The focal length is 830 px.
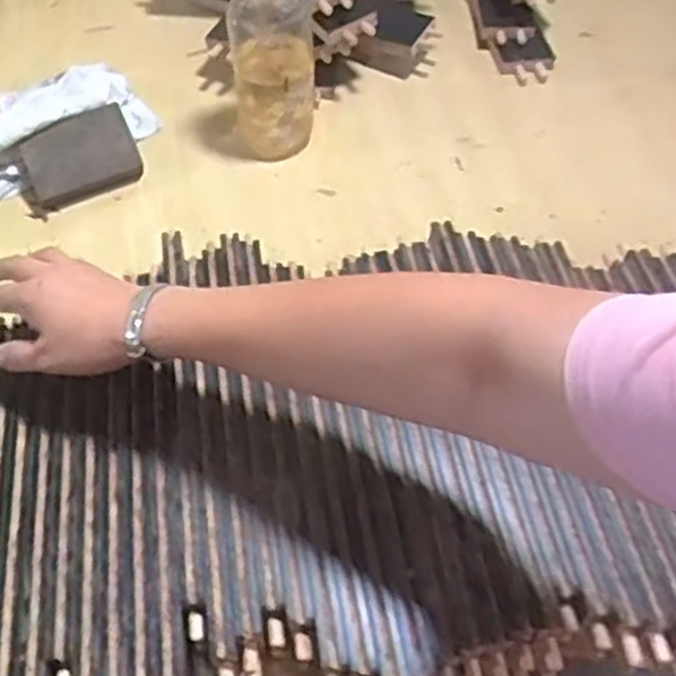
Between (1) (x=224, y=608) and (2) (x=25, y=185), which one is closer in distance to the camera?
(1) (x=224, y=608)

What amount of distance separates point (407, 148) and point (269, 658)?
0.469m

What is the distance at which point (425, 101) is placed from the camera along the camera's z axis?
0.829 meters

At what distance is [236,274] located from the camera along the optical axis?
0.646 meters

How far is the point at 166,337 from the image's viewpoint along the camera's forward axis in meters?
0.488

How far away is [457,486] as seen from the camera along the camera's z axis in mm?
548

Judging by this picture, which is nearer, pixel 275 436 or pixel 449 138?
pixel 275 436

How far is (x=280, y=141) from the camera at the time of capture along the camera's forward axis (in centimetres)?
77.4

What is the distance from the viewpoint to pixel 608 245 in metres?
0.747

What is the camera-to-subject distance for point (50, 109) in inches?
28.68

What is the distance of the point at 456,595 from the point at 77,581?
0.224m

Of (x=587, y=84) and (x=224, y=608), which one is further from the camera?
(x=587, y=84)

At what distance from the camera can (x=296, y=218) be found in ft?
2.400

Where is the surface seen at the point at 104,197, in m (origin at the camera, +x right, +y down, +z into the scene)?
(-0.217, -0.130, 0.748)

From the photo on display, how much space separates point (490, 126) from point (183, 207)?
1.001 ft

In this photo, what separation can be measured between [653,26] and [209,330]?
700 millimetres

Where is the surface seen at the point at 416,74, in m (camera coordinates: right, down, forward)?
(0.081, -0.273, 0.848)

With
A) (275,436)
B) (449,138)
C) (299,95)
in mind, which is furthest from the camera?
(449,138)

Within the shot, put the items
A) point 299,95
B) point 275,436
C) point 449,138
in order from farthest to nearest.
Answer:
point 449,138
point 299,95
point 275,436

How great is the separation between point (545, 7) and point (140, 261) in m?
0.498

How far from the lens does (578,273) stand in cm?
64.5

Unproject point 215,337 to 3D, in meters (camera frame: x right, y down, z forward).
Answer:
(-0.071, -0.001, 0.475)

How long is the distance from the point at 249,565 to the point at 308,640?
0.053m
